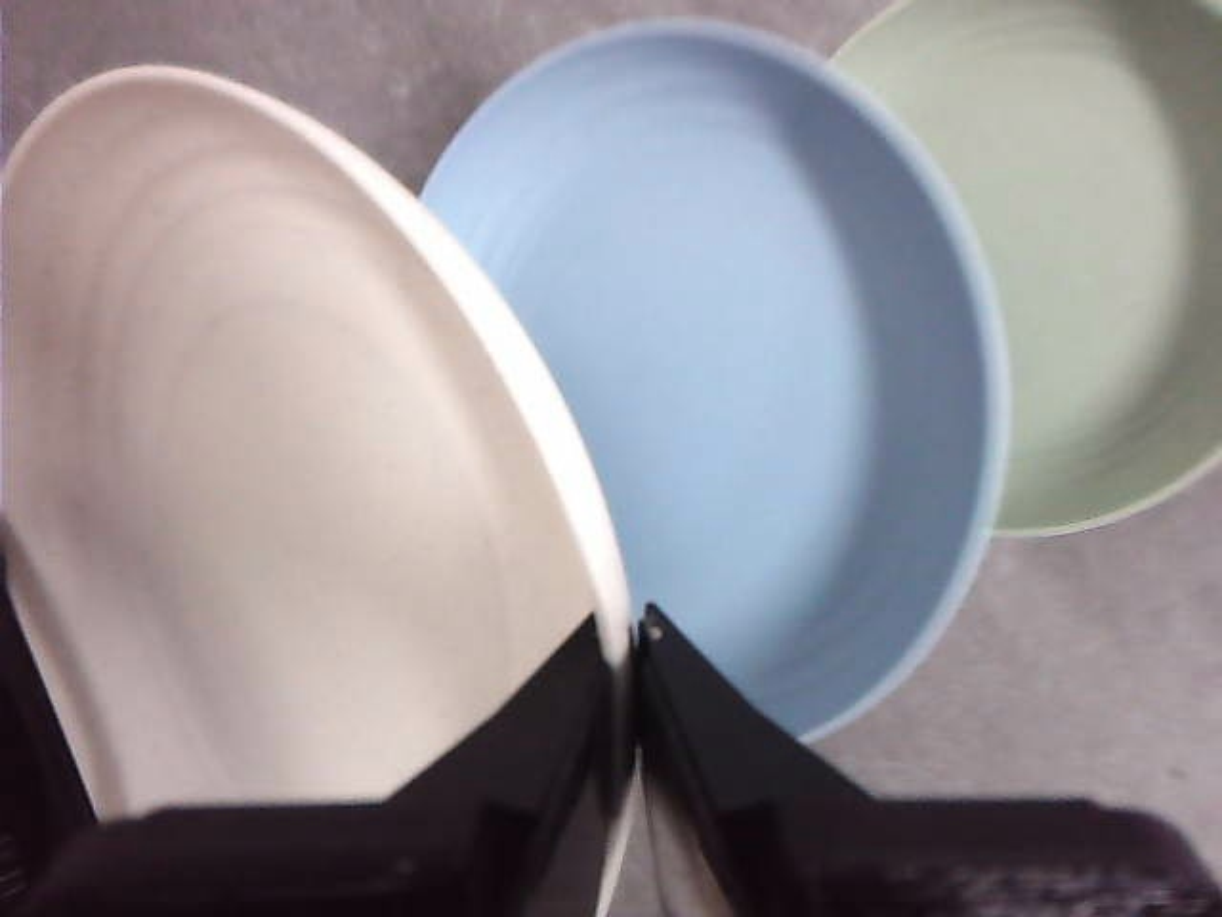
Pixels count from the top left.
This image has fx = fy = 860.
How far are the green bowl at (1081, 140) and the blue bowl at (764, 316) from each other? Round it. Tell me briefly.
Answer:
Somewhere around 16 cm.
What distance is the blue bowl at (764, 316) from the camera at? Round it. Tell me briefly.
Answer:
Estimated at 25 cm.
